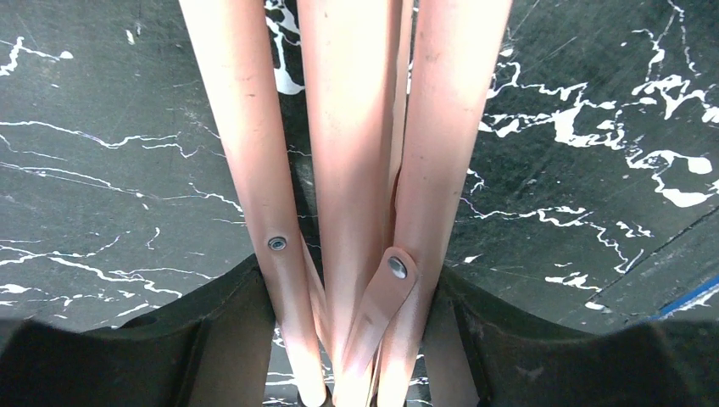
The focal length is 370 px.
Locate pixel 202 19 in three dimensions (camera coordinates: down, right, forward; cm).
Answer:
(-3.3, -2.7, 6.5)

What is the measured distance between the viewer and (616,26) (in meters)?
0.105

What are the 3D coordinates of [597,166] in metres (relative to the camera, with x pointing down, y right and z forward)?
(-0.016, 0.097, 0.144)

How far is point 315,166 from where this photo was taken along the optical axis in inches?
3.42

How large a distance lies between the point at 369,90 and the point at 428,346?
0.086 m

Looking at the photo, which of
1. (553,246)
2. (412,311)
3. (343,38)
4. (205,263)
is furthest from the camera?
(553,246)

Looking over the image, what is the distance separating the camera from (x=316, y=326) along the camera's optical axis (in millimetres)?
142

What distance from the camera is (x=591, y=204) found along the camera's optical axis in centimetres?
15.9

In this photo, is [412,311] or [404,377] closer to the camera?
[412,311]

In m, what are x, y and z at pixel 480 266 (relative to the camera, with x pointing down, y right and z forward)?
(0.029, 0.063, 0.180)

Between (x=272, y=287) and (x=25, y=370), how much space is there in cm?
8.0

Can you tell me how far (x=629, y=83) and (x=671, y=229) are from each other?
104mm

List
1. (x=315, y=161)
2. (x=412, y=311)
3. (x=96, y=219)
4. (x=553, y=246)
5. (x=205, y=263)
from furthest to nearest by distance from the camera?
(x=553, y=246)
(x=205, y=263)
(x=96, y=219)
(x=412, y=311)
(x=315, y=161)

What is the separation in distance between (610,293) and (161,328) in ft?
0.801

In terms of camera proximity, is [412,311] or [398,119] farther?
[412,311]

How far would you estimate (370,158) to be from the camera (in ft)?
0.268

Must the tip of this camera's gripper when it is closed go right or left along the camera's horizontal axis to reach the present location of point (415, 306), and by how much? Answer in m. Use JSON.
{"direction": "right", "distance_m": 0.021}

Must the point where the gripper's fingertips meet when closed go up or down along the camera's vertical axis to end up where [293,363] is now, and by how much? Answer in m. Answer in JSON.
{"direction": "down", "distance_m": 0.046}

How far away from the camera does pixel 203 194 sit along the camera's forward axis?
5.07 inches

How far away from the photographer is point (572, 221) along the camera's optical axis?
6.51 inches

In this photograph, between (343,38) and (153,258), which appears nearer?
(343,38)

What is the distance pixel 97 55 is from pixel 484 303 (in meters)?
0.116

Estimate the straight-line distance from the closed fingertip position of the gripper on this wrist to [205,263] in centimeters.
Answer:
6.0

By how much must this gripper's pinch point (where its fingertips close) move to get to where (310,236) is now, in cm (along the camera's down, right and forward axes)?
(-0.6, -1.5, 0.0)

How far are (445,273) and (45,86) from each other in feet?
0.401

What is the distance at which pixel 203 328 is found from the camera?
71 millimetres

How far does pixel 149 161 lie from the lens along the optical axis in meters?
0.117
